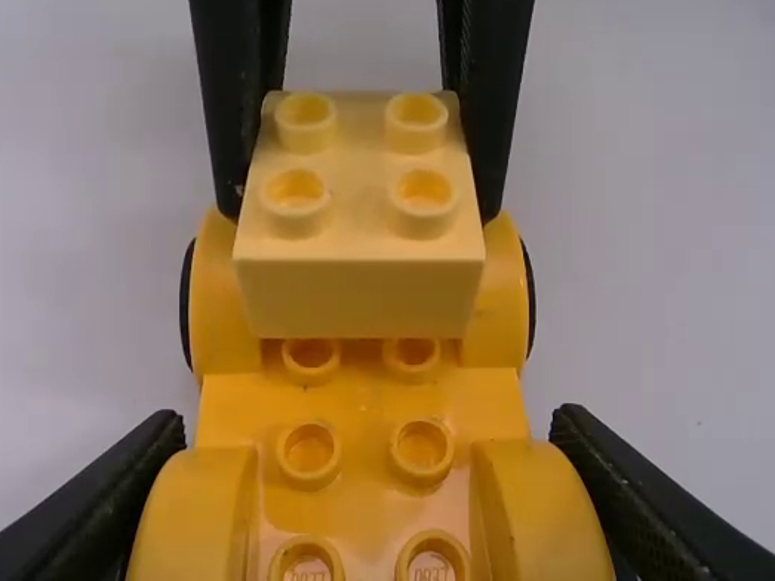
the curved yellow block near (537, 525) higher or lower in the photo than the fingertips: lower
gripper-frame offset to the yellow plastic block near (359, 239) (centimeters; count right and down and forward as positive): -0.2, -3.7, 0.0
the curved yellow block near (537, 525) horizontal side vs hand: right
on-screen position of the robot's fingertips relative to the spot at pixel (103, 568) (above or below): above
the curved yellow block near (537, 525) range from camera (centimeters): 6.8
